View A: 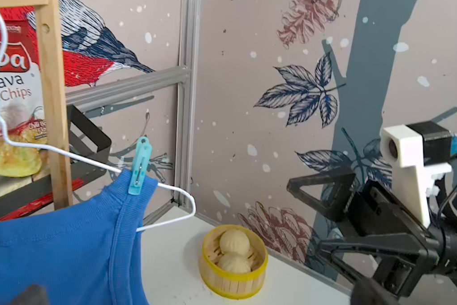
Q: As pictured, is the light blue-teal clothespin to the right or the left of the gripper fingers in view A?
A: Left
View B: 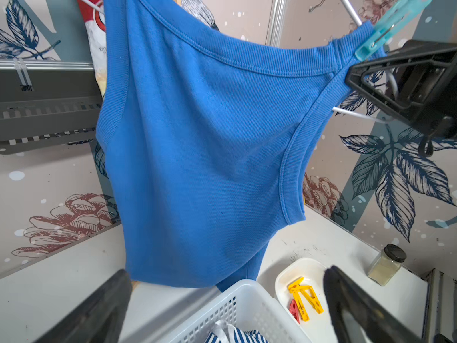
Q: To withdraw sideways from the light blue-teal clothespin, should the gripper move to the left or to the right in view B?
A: Left
